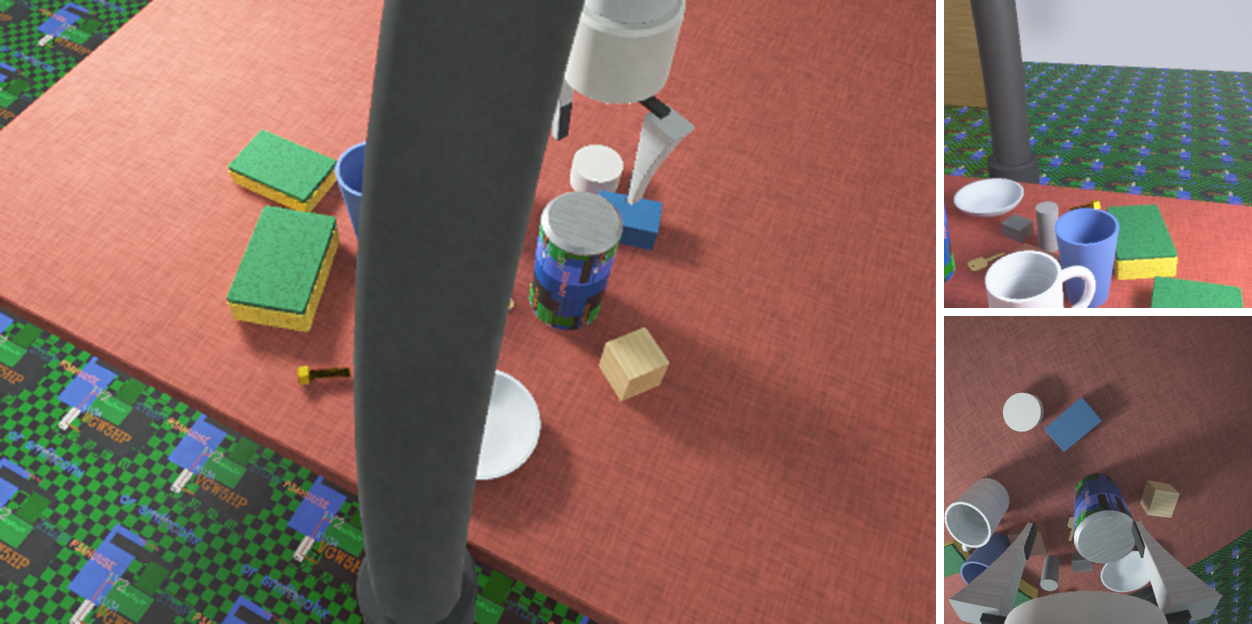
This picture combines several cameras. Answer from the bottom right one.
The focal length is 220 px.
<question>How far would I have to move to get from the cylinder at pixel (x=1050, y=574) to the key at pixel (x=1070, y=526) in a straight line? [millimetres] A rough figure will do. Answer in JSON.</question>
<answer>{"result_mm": 84}</answer>
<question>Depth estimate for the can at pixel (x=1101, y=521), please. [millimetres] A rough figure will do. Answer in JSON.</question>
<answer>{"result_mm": 202}</answer>
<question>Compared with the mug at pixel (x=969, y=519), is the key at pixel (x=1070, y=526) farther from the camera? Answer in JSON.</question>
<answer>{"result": true}</answer>
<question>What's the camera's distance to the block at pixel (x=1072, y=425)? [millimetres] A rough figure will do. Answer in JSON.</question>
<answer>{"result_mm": 266}</answer>
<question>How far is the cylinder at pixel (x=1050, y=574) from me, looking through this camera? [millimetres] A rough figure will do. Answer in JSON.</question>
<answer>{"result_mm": 308}</answer>
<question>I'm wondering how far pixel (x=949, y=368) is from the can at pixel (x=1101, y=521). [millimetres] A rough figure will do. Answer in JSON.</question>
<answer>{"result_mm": 301}</answer>
